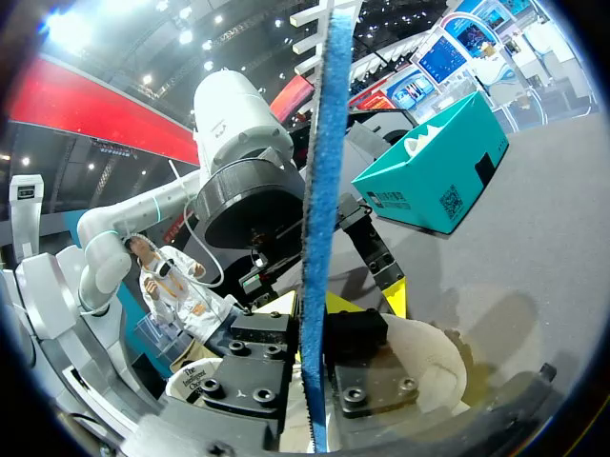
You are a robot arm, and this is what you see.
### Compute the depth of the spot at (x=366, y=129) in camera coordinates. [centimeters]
Maybe 67.0 cm.

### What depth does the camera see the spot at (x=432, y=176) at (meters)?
About 0.261 m from the camera.

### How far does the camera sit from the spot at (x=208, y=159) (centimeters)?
I'd estimate 18.1 cm.

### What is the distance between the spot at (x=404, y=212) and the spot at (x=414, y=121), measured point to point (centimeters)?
They're about 294.7 cm apart.

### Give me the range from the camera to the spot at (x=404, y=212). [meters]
About 0.394 m.

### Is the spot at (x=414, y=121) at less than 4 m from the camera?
Yes.

